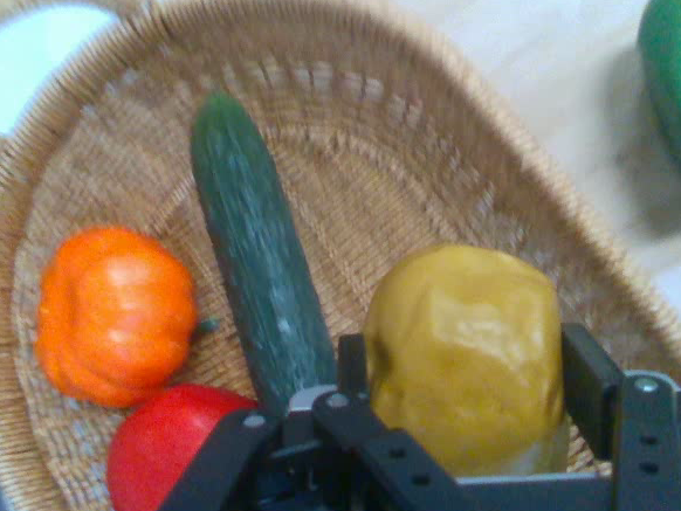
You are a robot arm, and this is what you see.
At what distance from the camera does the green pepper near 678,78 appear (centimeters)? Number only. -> 24.3
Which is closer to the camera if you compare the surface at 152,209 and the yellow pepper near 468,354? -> yellow pepper near 468,354
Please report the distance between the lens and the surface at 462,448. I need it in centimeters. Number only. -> 15.8
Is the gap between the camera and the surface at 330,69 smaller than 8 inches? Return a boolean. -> False
